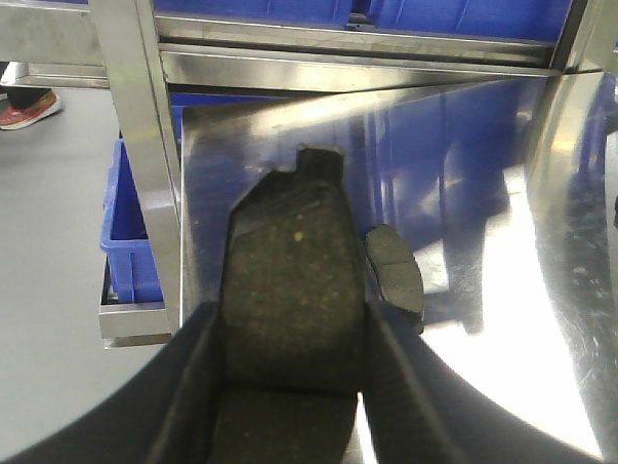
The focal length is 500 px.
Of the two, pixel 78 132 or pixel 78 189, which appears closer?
pixel 78 189

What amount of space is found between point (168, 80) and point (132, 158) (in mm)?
114

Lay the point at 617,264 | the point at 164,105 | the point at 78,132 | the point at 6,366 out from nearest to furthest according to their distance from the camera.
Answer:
1. the point at 617,264
2. the point at 164,105
3. the point at 6,366
4. the point at 78,132

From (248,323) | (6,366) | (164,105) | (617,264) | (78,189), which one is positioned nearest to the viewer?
(248,323)

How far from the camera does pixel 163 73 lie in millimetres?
595

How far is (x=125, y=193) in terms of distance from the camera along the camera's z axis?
3.297 ft

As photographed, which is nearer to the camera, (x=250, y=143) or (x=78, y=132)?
(x=250, y=143)

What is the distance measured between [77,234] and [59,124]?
2.625 ft

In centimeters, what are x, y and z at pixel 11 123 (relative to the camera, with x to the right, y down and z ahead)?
(-131.5, -47.9, 219.3)

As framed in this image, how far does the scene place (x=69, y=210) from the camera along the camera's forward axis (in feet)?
5.72

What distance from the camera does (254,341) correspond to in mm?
111

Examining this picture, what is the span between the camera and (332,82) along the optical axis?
2.176 feet

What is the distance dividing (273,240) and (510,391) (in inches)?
11.42

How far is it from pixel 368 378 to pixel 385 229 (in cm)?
34.4

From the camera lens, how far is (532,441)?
70 millimetres

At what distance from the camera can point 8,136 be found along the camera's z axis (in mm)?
2117

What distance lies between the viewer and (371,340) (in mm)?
108

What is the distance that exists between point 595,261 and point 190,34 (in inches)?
20.20

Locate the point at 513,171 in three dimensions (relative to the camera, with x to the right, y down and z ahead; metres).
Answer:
(0.214, -0.063, 0.535)

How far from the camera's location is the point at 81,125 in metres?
2.20

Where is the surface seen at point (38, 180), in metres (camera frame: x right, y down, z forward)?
(-1.023, -0.196, 1.883)

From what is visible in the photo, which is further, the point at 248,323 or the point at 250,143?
the point at 250,143

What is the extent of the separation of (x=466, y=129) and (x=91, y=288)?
123.1cm
